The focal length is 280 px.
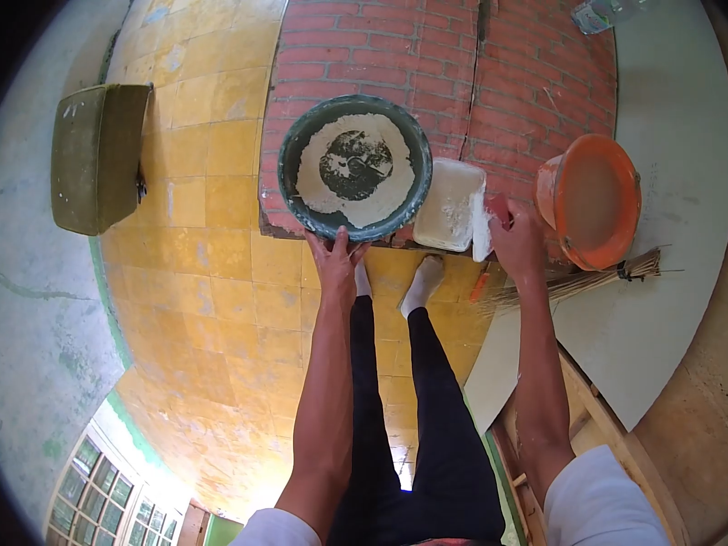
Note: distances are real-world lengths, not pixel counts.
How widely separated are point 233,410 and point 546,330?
5.177 ft

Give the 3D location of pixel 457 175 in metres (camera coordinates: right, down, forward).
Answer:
(0.172, -0.186, 0.483)

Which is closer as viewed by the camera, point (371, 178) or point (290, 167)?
point (290, 167)

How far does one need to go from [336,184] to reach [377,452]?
536mm

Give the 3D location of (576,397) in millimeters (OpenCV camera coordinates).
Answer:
(560, 329, 527)

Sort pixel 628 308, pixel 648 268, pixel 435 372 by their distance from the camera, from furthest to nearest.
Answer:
pixel 435 372 → pixel 628 308 → pixel 648 268

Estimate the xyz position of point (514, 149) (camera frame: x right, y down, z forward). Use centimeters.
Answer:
(30.5, -26.1, 47.8)

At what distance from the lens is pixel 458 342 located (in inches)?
45.27

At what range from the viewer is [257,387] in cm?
124.3

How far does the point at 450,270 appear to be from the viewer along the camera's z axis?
1.004m

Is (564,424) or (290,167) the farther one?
(290,167)

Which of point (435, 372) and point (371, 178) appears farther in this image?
point (435, 372)

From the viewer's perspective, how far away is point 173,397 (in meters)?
1.311

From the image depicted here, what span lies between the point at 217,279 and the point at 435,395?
2.974 feet

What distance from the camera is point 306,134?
17.24 inches

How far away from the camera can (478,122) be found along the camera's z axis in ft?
1.538

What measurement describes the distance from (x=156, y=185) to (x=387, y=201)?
0.979 m

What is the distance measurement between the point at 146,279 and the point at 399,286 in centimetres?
115.2

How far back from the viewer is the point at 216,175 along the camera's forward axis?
880 millimetres

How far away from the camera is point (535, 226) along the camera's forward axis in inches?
13.52

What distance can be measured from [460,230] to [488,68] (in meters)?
0.361

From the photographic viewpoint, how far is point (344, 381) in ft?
1.225

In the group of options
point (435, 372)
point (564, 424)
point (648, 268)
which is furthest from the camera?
point (435, 372)
